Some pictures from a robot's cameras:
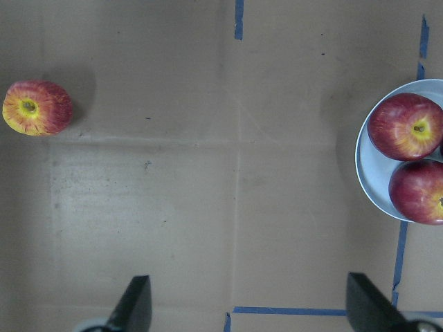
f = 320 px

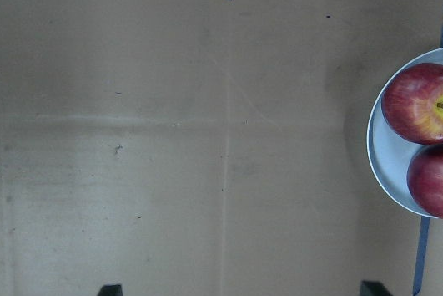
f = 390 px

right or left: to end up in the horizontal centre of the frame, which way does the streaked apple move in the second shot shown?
left

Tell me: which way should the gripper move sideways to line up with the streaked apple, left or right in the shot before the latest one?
left

